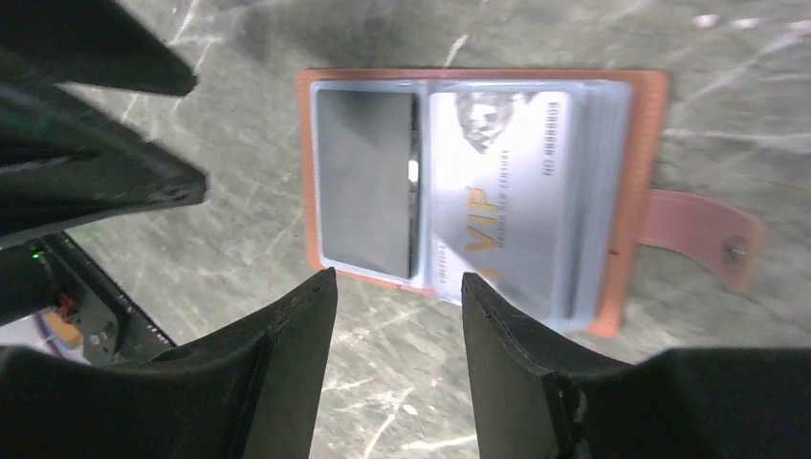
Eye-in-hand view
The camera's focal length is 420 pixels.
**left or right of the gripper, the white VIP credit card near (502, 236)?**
Right

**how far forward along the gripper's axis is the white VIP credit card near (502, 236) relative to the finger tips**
Approx. 2.0 cm

